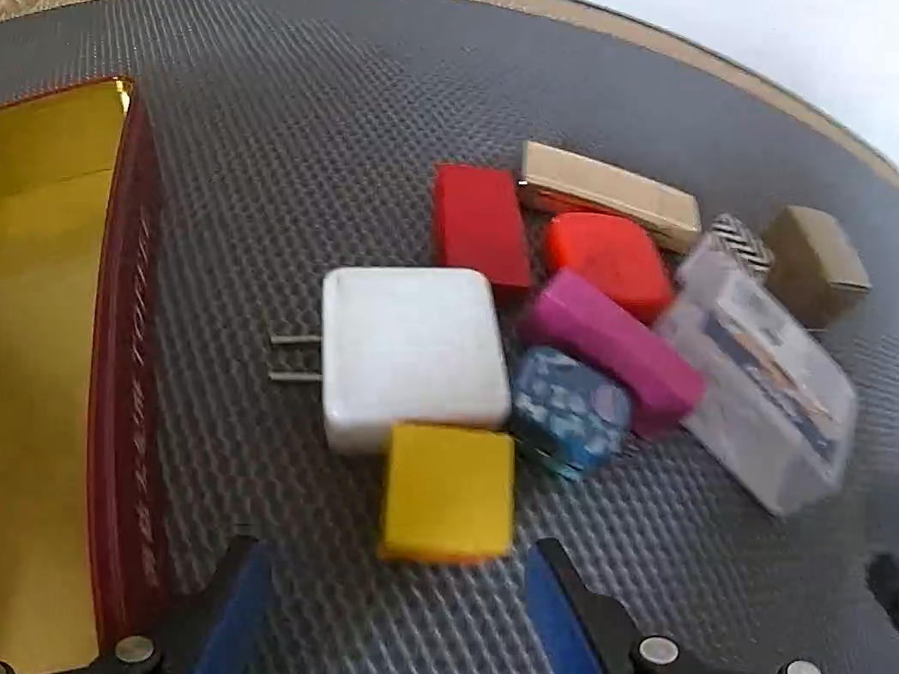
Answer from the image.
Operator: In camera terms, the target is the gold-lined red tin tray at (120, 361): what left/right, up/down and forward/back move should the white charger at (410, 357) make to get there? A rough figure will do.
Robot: 81 mm to the left, then 1 mm down, then 12 mm back
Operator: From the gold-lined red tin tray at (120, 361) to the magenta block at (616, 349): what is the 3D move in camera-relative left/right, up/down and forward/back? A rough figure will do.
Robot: 147 mm to the right, then 6 mm up, then 25 mm forward
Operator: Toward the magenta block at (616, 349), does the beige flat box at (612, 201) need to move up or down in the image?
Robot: down
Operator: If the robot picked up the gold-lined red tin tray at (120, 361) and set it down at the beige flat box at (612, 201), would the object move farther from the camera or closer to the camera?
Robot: farther
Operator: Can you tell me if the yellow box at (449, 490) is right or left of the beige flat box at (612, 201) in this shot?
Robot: left
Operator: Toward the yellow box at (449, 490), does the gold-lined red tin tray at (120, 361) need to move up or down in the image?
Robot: down
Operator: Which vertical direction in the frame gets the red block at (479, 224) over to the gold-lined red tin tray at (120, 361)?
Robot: down
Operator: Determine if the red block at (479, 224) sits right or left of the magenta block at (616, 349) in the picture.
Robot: left
